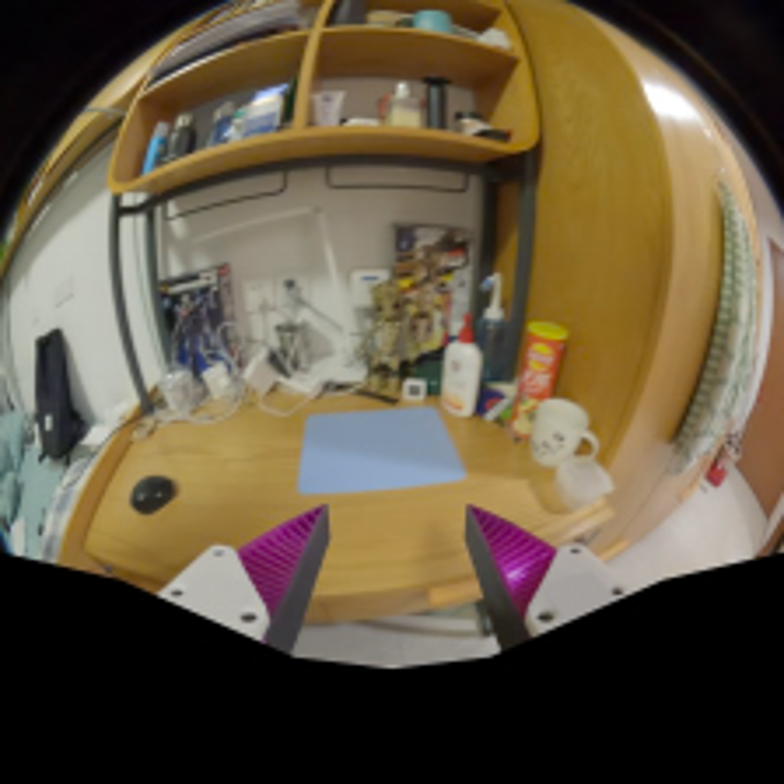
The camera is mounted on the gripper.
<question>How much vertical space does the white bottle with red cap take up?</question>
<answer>0.146 m.</answer>
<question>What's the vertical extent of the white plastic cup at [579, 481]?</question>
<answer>0.043 m.</answer>
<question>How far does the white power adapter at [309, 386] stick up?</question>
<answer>0.039 m.</answer>
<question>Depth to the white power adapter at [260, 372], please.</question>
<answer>0.656 m.</answer>
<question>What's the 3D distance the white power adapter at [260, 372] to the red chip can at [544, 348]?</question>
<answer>0.586 m.</answer>
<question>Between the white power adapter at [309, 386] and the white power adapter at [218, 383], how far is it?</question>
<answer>0.239 m.</answer>
